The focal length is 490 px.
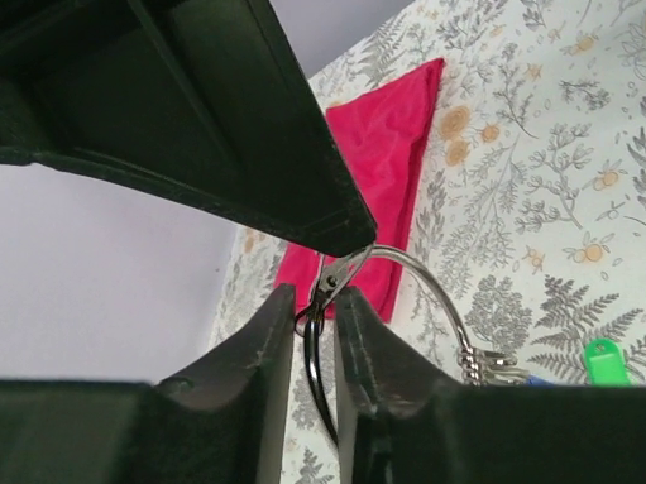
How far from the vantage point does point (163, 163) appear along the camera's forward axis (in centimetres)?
11.6

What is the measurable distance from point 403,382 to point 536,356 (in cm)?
31.6

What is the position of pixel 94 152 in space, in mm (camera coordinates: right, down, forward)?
(-54, -21, 114)

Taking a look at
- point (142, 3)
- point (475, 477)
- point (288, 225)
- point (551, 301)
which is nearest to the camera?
point (475, 477)

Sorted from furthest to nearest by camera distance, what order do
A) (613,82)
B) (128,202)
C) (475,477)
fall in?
(128,202), (613,82), (475,477)

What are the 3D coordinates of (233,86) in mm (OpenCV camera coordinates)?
(-20, -35, 110)

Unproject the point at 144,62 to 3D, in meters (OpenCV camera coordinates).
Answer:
(-0.039, -0.040, 0.108)

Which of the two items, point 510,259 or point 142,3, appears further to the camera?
point 510,259

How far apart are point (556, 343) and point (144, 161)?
12.64 inches

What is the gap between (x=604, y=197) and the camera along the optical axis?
35.4cm

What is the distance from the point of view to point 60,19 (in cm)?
9.2

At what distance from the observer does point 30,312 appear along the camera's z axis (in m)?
0.664

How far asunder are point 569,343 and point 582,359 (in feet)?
0.046

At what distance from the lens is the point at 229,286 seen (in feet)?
2.599

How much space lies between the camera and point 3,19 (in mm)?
91

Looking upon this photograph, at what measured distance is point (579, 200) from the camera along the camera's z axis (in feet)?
1.213

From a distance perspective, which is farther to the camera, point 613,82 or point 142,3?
point 613,82

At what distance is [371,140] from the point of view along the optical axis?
584 mm

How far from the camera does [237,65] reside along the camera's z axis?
108 mm

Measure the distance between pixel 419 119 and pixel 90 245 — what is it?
1.681 ft

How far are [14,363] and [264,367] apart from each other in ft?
2.290

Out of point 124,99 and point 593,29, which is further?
point 593,29

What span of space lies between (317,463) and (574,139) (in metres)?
0.379
